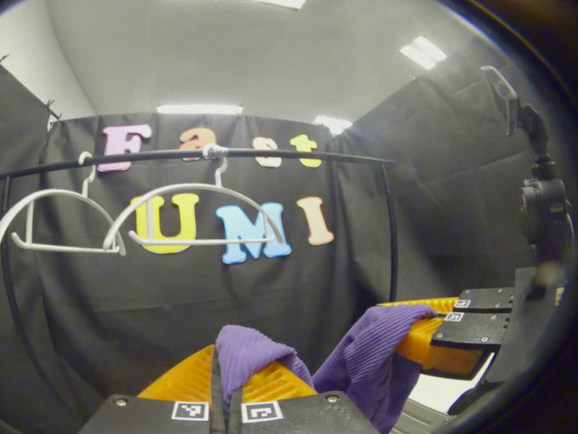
Q1. please estimate depth for the surface at 256,191
No need to be exact.
A1. 43 inches.

Q2. Tell me how far it is between the surface at 47,222 and the surface at 256,191. No need to be exact.
A2. roughly 40 inches

Q3. Can you tell me whether the surface at 133,188 or the surface at 365,202 is closer to the camera?
A3. The nearer one is the surface at 133,188.

Q4. please estimate depth for the surface at 149,130
No need to be exact.
A4. Roughly 39 inches.

